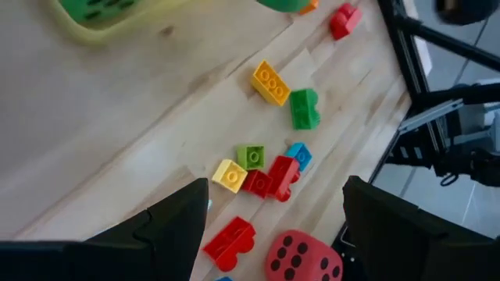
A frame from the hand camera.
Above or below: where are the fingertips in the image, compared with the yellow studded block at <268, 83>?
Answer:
below
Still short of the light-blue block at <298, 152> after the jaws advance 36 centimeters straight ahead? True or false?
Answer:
false
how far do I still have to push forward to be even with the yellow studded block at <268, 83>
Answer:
26.0 centimeters
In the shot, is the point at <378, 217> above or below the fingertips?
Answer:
below
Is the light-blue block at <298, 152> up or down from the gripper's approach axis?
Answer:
down
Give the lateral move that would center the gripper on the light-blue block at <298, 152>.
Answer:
right: 6.0 centimeters
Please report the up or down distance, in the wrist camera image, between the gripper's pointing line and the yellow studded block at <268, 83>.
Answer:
up: 1.4 centimeters
